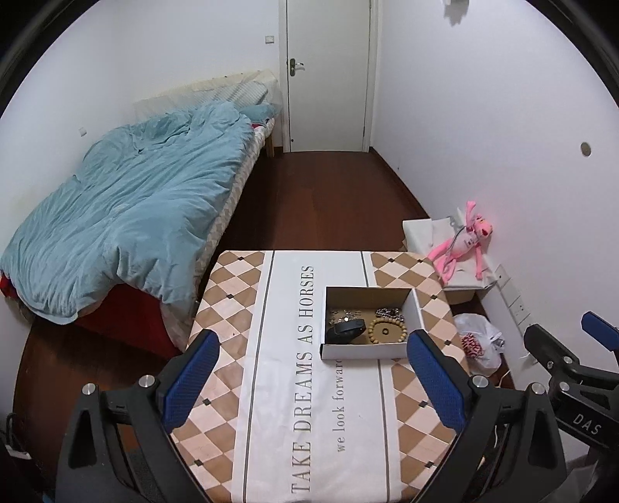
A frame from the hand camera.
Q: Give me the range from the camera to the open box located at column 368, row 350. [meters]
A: Close to 0.370 m.
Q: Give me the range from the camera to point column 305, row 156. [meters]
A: Close to 2.273 m.
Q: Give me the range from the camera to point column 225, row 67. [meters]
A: Close to 1.578 m.
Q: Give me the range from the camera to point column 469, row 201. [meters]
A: Close to 0.882 m.
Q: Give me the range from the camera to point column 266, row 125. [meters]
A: Close to 1.604 m.
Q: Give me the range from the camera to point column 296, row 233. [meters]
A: Close to 1.370 m.
